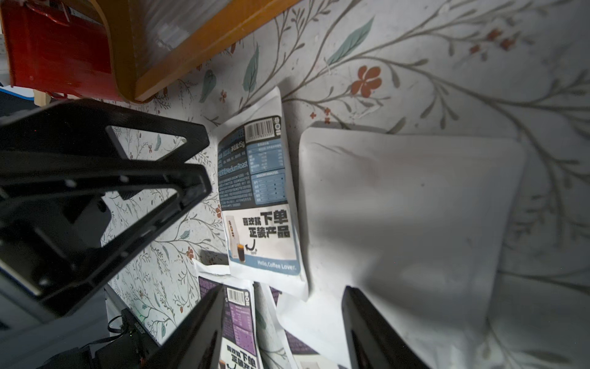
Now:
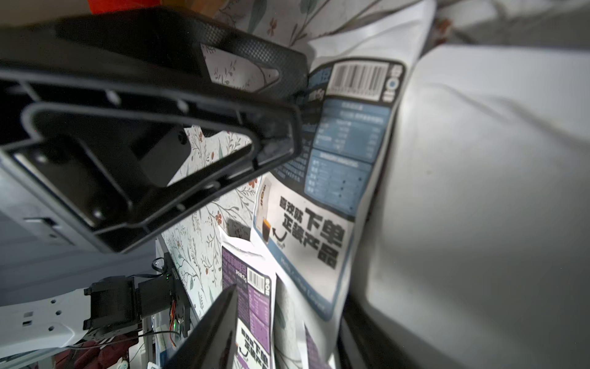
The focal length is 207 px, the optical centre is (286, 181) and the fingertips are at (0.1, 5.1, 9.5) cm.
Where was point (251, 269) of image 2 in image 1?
[231, 288]
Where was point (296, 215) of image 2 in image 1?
[256, 222]
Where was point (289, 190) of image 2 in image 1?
[246, 210]
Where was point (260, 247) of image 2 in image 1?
[237, 267]
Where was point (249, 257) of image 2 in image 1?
[228, 279]
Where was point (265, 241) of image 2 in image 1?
[242, 261]
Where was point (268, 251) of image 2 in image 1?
[245, 266]
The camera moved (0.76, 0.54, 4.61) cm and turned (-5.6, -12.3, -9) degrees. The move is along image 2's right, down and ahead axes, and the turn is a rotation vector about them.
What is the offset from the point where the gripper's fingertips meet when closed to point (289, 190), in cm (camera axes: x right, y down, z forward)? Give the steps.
Match in image 1: (246, 210)
Lens distortion: small
Corrected for the turn = (246, 210) rotated by (5.6, 12.3, 9) degrees = (289, 186)
Disparity in y = 186 - 190 = -4 px, too small to triangulate
Depth by eye ≈ 10.7 cm
Right of the camera = (x - centre x) · depth / focal length = (289 - 286) · 10.7 / 207 = 0.2 cm
Down from the camera = (y - centre y) · depth / focal length = (190 - 181) · 10.7 / 207 = 0.5 cm
From the fingertips = (right, down, depth) - fingertips = (0.2, 0.5, 10.7) - (0.1, 5.1, 9.5) = (0.1, -4.6, 1.2) cm
Is that point where the fingertips would close? no
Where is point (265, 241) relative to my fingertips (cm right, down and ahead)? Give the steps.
Match in image 1: (242, 261)
Lens distortion: small, but non-square pixels can throw off triangulation
Depth by eye ≈ 12.4 cm
Right of the camera ≈ -1.3 cm
Down from the camera ≈ 3.4 cm
From the fingertips = (right, down, depth) - fingertips = (-1.3, 3.4, 12.4) - (0.1, 5.1, 9.5) = (-1.4, -1.7, 2.9) cm
Is that point where the fingertips would close? no
